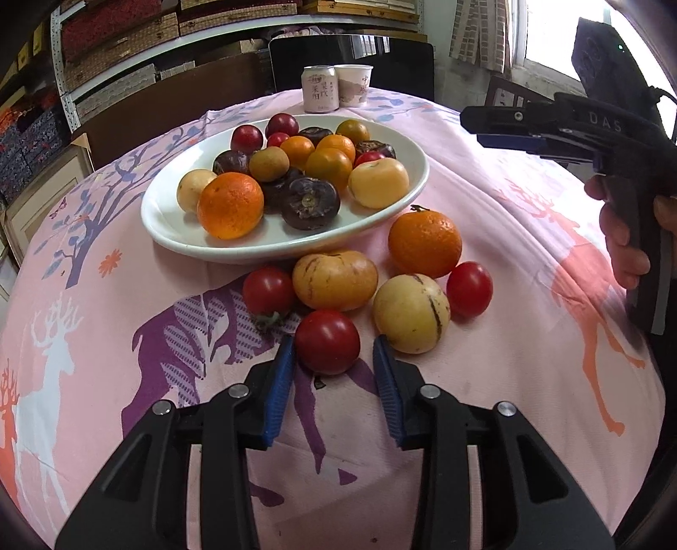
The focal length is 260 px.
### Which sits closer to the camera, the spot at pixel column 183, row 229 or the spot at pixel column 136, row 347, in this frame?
spot at pixel column 136, row 347

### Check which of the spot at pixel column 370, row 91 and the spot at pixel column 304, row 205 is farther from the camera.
spot at pixel column 370, row 91

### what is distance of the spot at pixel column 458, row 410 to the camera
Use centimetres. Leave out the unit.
6.5

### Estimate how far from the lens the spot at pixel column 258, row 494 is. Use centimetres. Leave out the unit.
8.4

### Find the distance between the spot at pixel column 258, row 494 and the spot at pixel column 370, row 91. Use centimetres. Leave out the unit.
67.5

